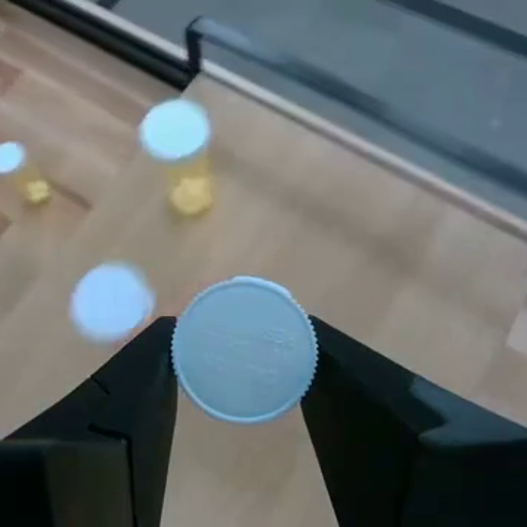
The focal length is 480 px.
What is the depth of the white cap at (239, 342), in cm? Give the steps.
Physical span ≈ 2.7 cm
Edge pixels: (201, 292), (288, 408)
Span in pixels = √((288 − 201)² + (408 − 292)²) = 145 px
Depth = focal length × physical span / span in pixels = 480 × 2.7 / 145 = 8.9 cm
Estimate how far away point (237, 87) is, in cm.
25.7
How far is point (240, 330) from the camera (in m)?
0.09
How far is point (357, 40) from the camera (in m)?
1.48
